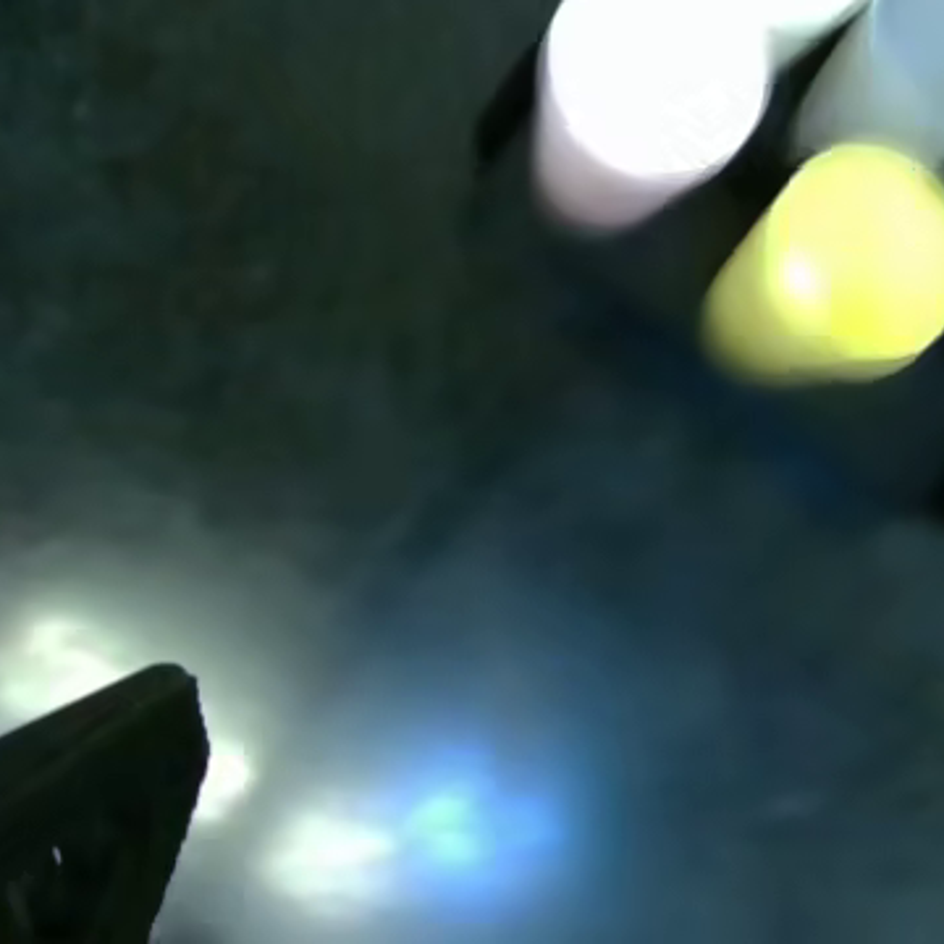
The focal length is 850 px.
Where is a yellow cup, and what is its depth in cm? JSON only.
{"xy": [843, 250], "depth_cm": 28.5}
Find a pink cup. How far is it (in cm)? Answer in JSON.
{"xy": [643, 95], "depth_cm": 27.4}
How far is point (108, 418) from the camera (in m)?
0.324
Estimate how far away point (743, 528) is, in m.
0.385
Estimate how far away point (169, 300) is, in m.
0.333
